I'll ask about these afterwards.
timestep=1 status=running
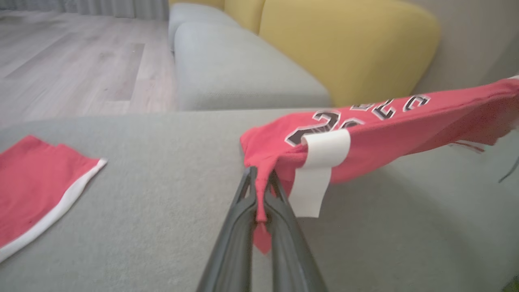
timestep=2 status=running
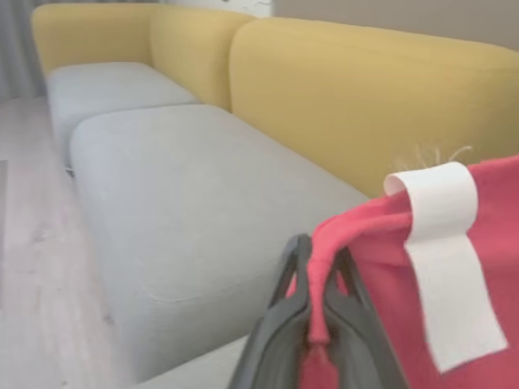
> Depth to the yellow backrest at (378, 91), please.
88.2 cm
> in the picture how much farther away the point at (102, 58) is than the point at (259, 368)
252.7 cm
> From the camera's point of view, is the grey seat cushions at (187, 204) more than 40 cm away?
yes
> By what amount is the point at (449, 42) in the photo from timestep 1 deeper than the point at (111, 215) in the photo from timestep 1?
47.3 cm
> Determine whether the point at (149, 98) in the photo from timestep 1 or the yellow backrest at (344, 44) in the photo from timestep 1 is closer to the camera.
the yellow backrest at (344, 44) in the photo from timestep 1
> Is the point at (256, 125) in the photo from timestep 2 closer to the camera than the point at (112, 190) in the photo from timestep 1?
no
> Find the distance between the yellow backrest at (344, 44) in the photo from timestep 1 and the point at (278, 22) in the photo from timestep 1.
65.0 cm
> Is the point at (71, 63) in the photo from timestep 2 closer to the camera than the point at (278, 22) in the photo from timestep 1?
no
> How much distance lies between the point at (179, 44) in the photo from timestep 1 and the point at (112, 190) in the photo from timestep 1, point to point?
107.3 cm
